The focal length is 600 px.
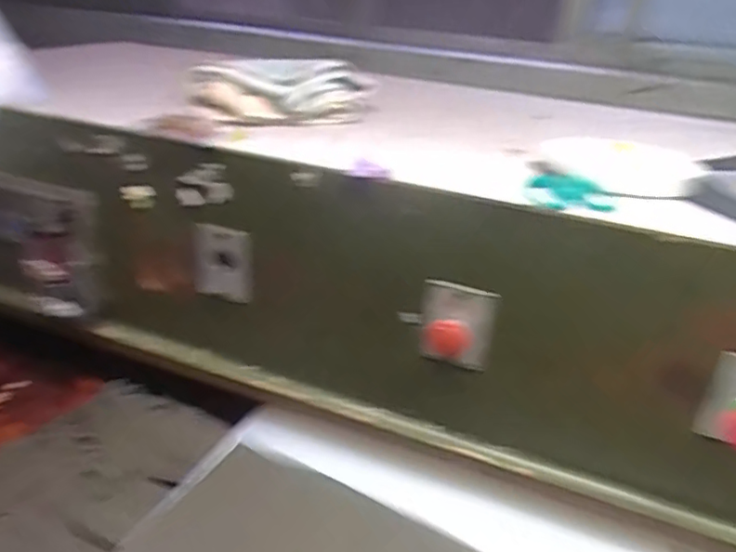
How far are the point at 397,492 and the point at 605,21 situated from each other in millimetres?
1663

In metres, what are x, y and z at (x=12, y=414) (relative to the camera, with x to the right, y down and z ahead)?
(-0.455, 0.178, 0.773)

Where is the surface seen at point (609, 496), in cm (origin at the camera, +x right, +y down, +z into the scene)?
(24.8, 22.7, 62.1)

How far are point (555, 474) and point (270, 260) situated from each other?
0.39 meters

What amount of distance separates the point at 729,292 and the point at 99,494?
2.169ft

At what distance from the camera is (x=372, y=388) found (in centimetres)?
69.4

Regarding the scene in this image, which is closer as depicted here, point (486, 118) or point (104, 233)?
point (104, 233)

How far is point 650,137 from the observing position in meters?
0.94

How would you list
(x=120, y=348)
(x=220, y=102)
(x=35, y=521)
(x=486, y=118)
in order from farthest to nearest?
(x=486, y=118), (x=120, y=348), (x=220, y=102), (x=35, y=521)

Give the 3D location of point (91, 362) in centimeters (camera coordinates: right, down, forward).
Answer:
(-38.5, 12.1, 84.2)

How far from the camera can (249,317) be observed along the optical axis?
741 millimetres

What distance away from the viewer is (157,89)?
973 millimetres

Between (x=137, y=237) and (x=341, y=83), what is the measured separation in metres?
0.34

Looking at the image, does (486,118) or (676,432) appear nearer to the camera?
(676,432)

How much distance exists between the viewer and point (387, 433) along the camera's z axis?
2.214ft

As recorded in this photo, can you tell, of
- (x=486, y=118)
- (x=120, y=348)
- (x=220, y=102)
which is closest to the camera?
(x=220, y=102)

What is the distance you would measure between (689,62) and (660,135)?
1100mm

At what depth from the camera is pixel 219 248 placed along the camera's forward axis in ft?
2.26

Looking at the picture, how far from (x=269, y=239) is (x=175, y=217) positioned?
0.430ft

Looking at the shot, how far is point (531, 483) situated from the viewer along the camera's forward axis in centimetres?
63.3

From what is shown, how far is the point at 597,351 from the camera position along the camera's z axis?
61.9cm

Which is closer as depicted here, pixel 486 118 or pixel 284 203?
pixel 284 203

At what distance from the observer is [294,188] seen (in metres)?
0.64
